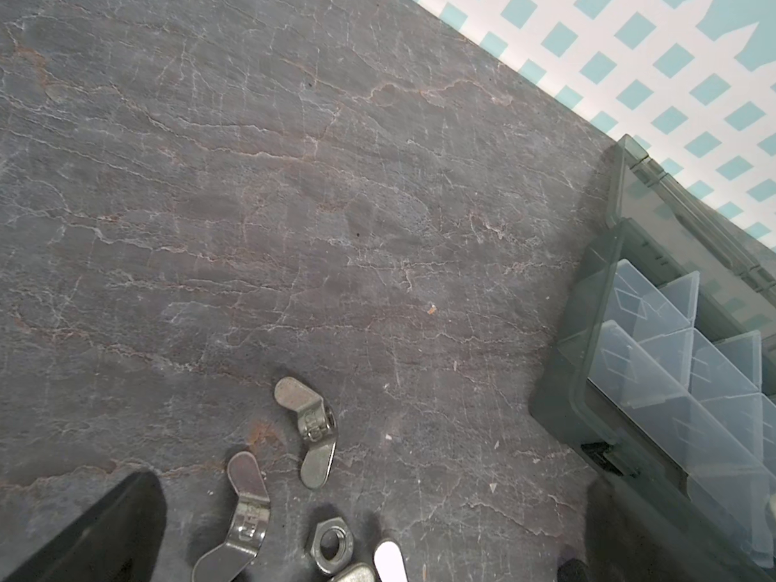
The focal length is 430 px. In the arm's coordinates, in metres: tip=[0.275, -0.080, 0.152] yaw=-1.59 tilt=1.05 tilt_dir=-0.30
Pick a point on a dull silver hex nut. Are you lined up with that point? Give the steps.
Dull silver hex nut: pixel (332, 562)
Where the gripper would land, going straight down: (244, 512)
Gap right in the image ~ 0.047 m
Gap up in the image ~ -0.021 m
Image right, in the arm's axes = (cos(yaw), sin(yaw)) = (cos(-1.59), sin(-1.59)) = (-0.019, -1.000)
Image up, in the arm's axes = (-sin(yaw), cos(yaw)) = (1.000, -0.019)
Move = gap right * image right + gap up * image up = 0.047 * (-0.019, -1.000) + (-0.021) * (1.000, -0.019) = (-0.022, -0.047) m
Target = tip + move = (0.275, -0.080) + (-0.022, -0.047) = (0.253, -0.127) m
Distance to move = sqrt((-0.022)**2 + (-0.047)**2) = 0.052 m
Lined up (within 0.02 m)? 0.052 >= 0.02, so no
